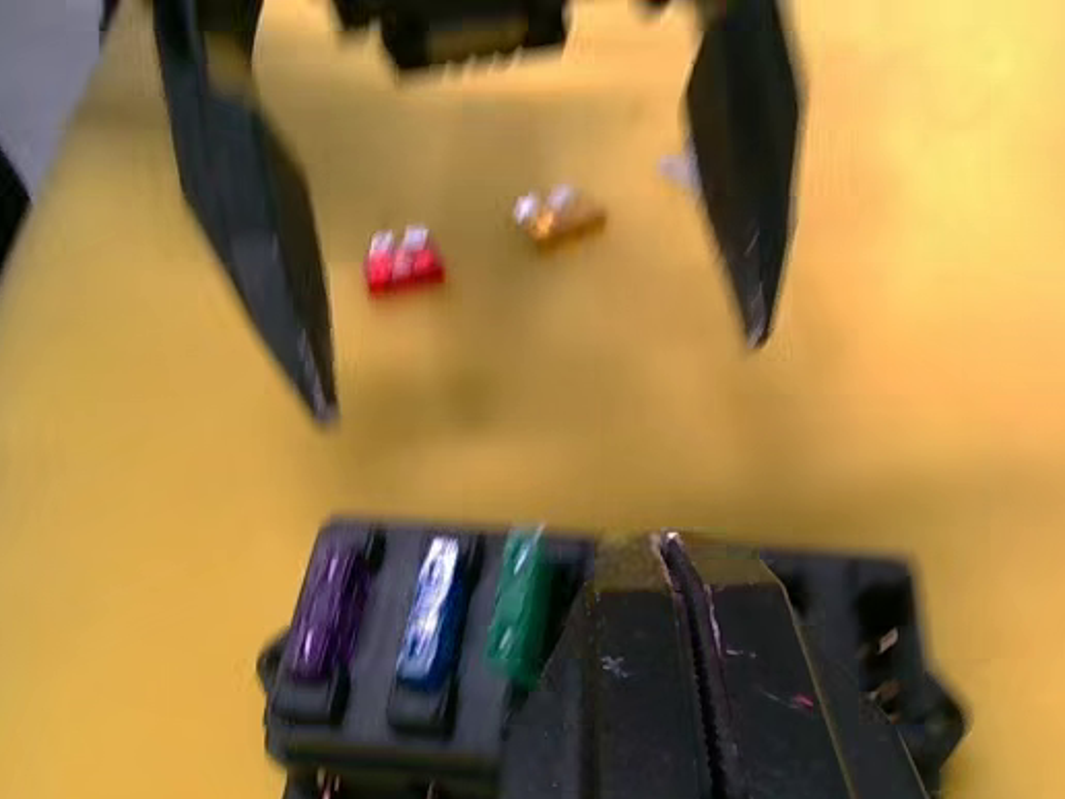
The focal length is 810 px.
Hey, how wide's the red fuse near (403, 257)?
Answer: 0.7 inches
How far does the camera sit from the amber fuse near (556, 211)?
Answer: 8.0 inches
